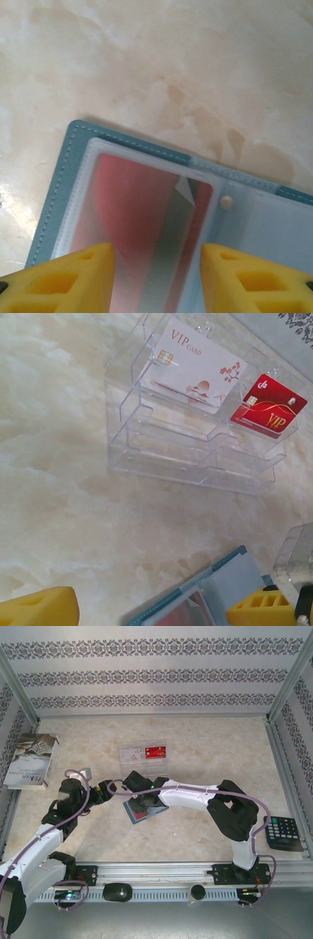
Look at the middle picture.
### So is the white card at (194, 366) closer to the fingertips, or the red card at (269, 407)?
white card

